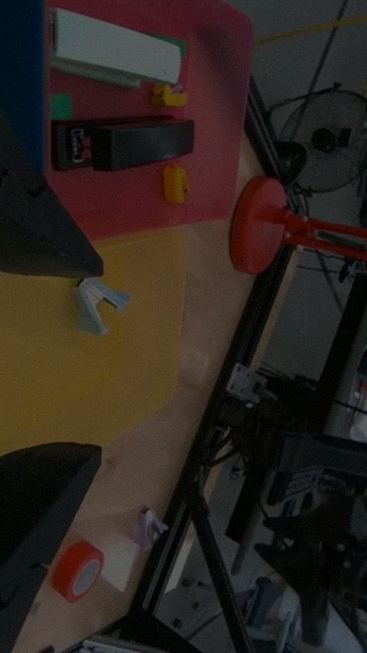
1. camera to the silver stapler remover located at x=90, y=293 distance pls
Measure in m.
Roughly 0.397 m
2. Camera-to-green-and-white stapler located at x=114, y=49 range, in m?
Roughly 0.303 m
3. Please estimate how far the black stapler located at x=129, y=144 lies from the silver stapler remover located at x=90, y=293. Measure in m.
Roughly 0.134 m
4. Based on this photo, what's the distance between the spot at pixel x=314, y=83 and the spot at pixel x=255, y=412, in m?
Roughly 2.889 m
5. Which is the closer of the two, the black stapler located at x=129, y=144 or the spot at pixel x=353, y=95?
The black stapler located at x=129, y=144
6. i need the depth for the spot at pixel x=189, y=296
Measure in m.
Roughly 0.586 m
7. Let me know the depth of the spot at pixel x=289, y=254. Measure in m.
Roughly 0.811 m
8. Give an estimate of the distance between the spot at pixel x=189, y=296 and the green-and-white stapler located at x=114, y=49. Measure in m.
Roughly 0.327 m
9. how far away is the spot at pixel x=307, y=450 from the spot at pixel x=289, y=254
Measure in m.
Roughly 0.348 m
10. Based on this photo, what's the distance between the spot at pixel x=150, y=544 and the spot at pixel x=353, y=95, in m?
Roughly 2.587 m
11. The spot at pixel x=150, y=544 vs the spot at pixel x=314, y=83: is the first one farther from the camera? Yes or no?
No
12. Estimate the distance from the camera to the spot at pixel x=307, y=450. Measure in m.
Roughly 0.678 m
